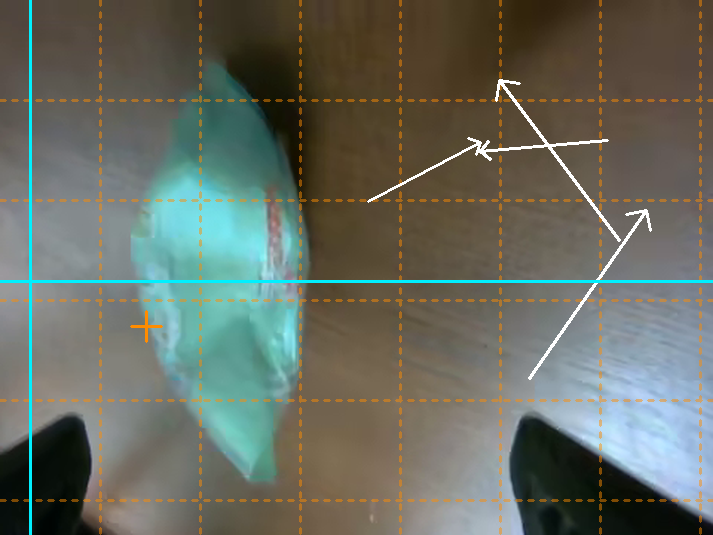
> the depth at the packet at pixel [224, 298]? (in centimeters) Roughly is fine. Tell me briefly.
14 cm, roughly.
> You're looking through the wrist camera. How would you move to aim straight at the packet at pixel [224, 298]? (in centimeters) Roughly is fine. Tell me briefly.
Roughly 2 cm to the left and 0 cm up.
